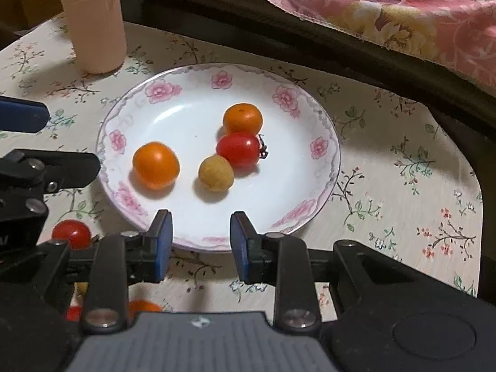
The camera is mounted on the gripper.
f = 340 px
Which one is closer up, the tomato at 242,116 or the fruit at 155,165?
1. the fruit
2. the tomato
1
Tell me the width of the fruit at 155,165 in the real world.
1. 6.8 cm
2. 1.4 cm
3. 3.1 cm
3
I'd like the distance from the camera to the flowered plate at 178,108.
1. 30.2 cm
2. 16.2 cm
1
